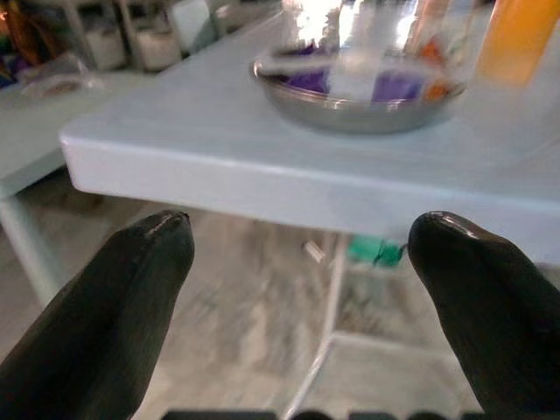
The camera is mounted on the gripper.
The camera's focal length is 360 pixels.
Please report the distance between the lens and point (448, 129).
0.258 m

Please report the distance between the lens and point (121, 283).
0.063 m

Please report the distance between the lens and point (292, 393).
0.795 m

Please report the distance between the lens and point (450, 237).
0.084 m

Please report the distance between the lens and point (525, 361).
0.060 m

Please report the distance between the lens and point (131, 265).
0.067 m

